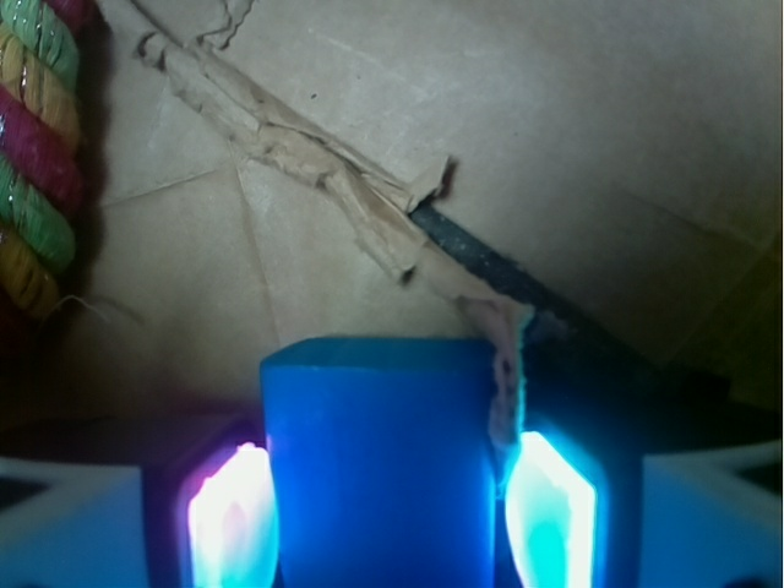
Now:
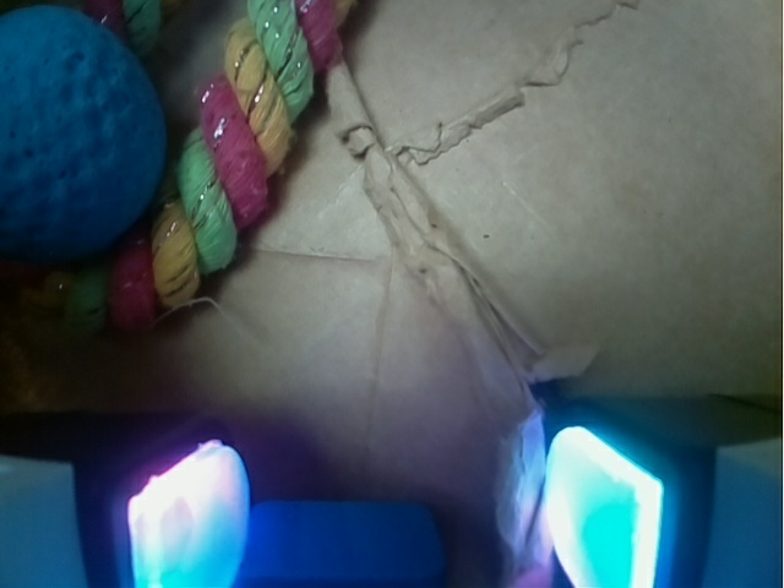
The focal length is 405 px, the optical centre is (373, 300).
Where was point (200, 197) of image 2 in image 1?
[9, 199]
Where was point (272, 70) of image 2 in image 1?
[30, 50]
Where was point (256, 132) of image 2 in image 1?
[37, 113]
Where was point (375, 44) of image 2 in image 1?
out of view
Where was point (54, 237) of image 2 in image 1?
out of view
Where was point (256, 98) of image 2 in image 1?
[23, 82]
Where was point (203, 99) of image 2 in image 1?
out of view
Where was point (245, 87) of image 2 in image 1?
[11, 78]
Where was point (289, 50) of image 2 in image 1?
[38, 26]
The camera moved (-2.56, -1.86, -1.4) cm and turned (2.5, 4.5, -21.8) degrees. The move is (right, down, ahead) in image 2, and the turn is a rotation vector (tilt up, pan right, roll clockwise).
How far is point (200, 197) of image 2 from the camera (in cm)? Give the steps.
Match in image 1: (9, 199)
Lens distortion: too large to triangulate
Estimated depth ≈ 7.7 cm
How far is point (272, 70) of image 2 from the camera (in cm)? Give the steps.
Match in image 1: (30, 50)
Lens distortion: too large to triangulate
Estimated depth ≈ 7.6 cm
